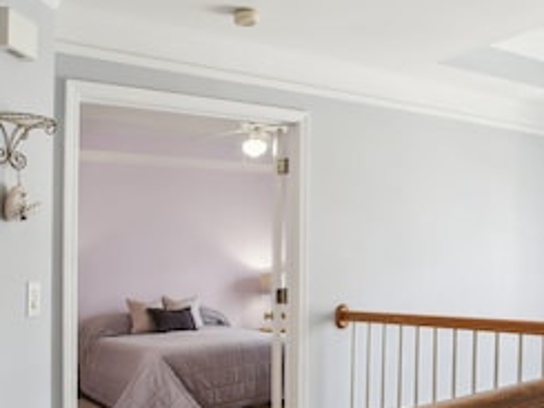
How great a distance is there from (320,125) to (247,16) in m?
0.85

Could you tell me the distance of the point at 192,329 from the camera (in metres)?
6.09

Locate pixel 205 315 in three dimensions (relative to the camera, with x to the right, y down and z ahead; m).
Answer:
(-0.66, 1.16, 6.60)

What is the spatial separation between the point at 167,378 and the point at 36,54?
304 cm

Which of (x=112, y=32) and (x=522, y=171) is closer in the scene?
(x=112, y=32)

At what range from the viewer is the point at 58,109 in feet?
9.26

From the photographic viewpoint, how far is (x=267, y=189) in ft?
25.5

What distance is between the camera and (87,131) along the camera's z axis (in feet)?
21.1

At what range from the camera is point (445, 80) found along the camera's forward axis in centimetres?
401

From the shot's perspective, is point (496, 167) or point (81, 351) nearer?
point (496, 167)

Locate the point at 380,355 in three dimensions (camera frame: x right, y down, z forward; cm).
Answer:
(62, 86, 354)

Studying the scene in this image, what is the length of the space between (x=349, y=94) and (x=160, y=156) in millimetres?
3623

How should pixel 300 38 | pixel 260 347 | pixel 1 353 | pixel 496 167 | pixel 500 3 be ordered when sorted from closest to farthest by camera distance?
pixel 1 353 → pixel 500 3 → pixel 300 38 → pixel 496 167 → pixel 260 347

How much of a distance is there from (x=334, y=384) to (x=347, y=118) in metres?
1.50

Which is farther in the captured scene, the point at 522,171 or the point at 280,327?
the point at 522,171

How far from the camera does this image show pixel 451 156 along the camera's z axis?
412 centimetres

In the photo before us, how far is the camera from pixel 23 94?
7.31 feet

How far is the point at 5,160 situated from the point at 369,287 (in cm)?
217

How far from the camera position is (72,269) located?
2802 mm

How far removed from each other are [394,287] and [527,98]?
1.76 metres

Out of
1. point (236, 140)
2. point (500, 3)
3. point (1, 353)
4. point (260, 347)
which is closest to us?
point (1, 353)

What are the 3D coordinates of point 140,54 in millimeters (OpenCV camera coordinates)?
(-580, -671, 3055)

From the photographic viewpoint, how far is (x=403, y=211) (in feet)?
12.6
